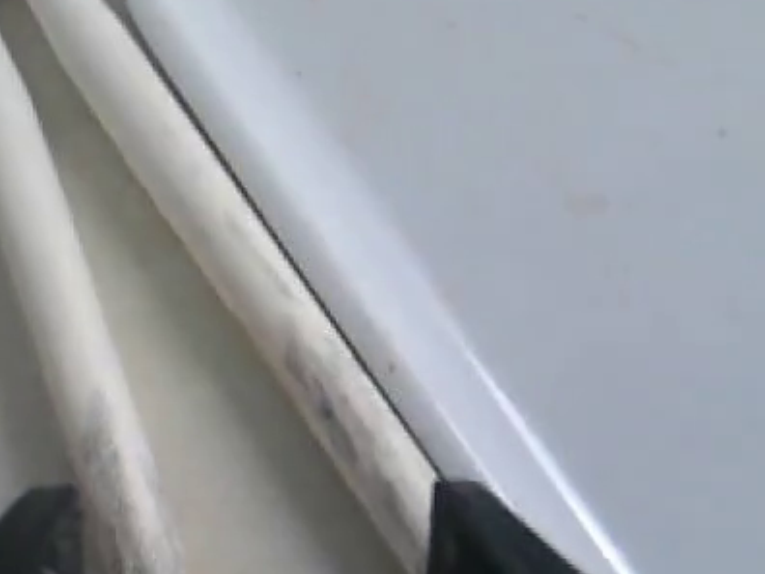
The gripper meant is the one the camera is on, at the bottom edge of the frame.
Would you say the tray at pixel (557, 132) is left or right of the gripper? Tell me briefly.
Hmm, right.
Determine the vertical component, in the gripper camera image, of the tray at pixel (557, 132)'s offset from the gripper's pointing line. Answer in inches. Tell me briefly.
Shift 1.6 inches up to line up.
